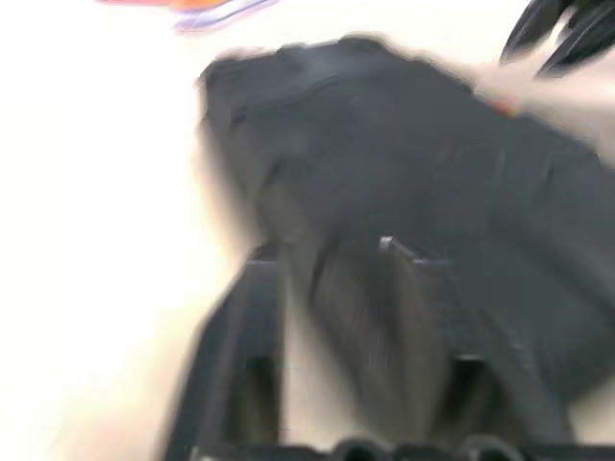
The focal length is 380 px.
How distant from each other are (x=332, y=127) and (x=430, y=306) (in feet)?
0.467

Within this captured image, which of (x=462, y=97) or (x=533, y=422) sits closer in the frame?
(x=533, y=422)

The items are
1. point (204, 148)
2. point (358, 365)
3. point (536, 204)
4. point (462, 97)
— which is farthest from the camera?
point (204, 148)

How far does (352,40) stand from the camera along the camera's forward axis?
0.276 m

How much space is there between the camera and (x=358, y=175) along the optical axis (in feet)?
0.552

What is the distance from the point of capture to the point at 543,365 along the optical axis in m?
0.118

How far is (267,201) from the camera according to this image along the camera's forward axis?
171mm

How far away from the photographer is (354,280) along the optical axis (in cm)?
13.4

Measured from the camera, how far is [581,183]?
6.34 inches

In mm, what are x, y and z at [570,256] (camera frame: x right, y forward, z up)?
(99, 140, -10)

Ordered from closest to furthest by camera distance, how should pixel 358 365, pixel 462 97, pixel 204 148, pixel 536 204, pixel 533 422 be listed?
pixel 533 422 < pixel 358 365 < pixel 536 204 < pixel 462 97 < pixel 204 148

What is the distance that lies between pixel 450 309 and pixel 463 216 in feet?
0.297

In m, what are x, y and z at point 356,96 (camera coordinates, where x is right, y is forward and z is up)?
(0.029, 0.217, 0.077)

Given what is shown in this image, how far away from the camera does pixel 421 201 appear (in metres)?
0.155

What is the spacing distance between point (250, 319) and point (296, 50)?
0.241m

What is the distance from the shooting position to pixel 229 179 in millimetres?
199

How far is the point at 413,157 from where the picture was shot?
17.3cm

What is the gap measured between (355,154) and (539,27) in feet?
0.559

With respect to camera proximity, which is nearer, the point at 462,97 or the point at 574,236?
the point at 574,236

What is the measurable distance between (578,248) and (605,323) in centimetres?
2.9

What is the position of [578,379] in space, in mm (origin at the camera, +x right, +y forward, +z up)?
(87, 119, -47)

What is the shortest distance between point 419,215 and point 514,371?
0.092 meters
